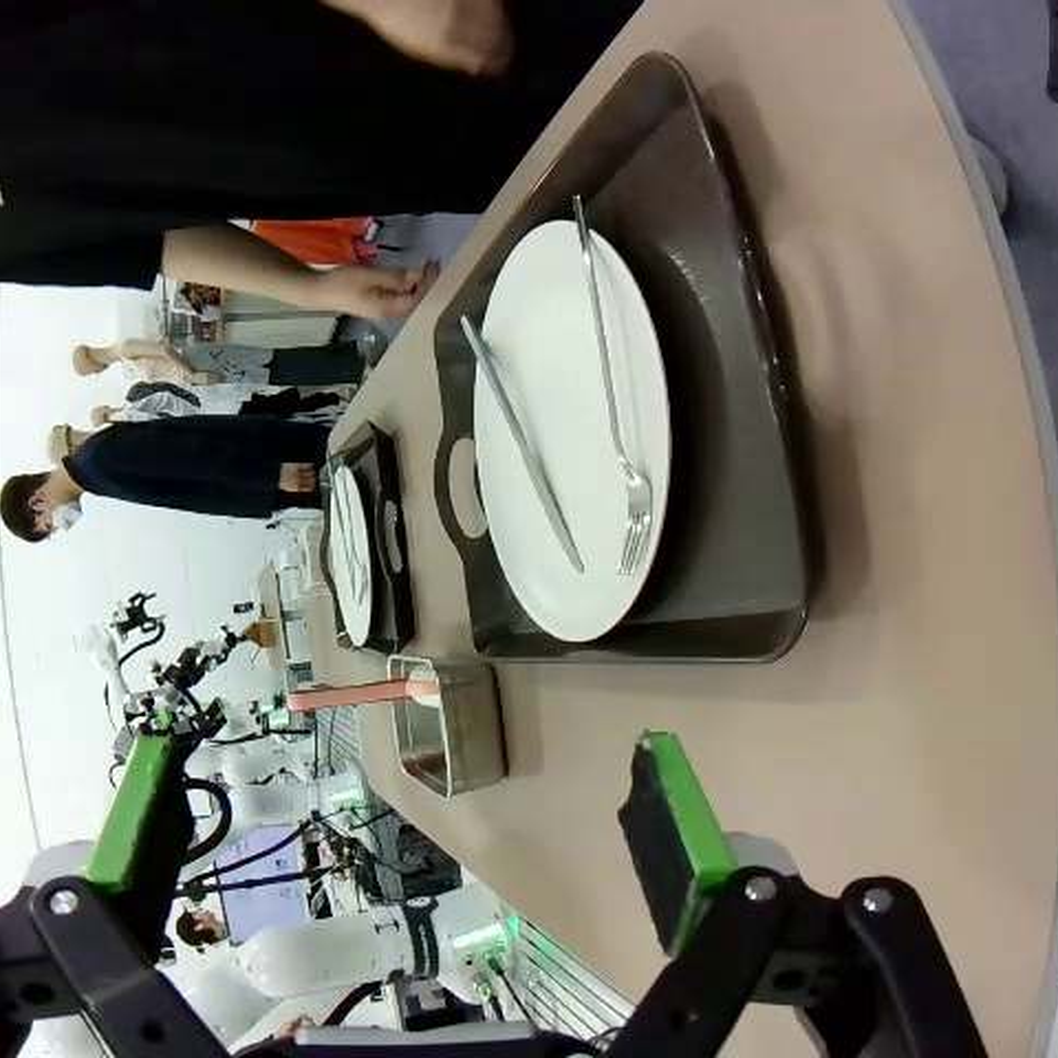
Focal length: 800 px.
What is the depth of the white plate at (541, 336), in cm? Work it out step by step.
Actual size ≈ 25.5 cm
Edges: (571, 223), (571, 640)
Apparent size = 640 - 223 = 417 px
Depth = focal length * actual size / apparent size = 800 * 25.5 / 417 = 48.9 cm
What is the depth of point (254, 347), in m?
4.380
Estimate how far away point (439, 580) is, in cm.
82.3
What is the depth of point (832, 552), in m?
0.305
